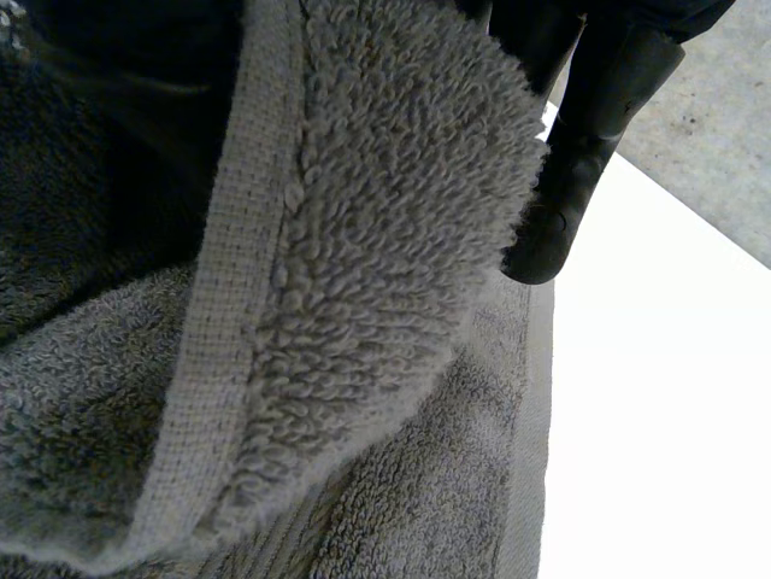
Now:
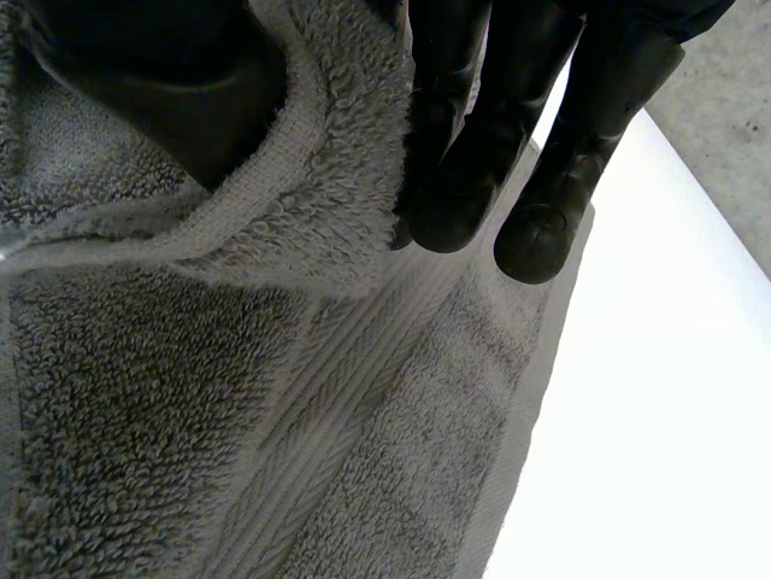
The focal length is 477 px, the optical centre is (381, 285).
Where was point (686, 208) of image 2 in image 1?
[651, 208]
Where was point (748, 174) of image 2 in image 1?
[701, 164]
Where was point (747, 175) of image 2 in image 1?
[700, 165]
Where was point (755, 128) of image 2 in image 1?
[693, 120]
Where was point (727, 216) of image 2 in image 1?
[694, 208]
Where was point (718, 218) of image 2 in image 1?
[686, 212]
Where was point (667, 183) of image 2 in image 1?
[626, 189]
